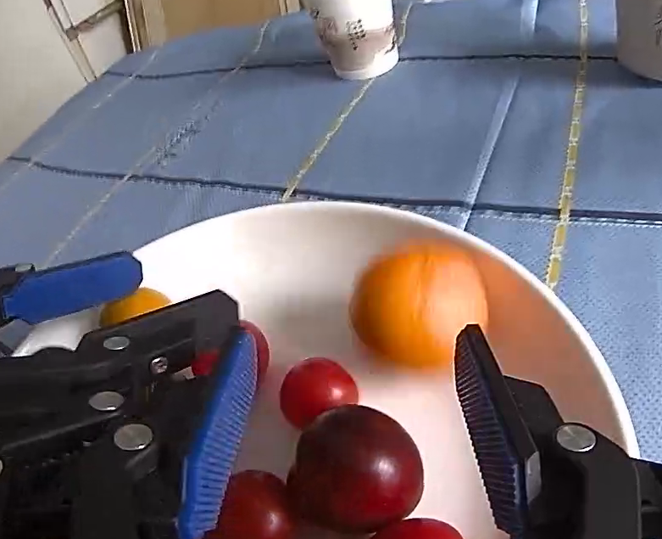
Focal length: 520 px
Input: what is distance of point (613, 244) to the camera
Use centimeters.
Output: 20.8 cm.
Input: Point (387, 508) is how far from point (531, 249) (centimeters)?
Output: 13.8 cm.
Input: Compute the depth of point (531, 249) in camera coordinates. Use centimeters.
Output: 22.3 cm.
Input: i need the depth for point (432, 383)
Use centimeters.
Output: 18.6 cm.
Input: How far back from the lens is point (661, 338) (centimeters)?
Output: 17.2 cm.
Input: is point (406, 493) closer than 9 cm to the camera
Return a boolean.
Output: False
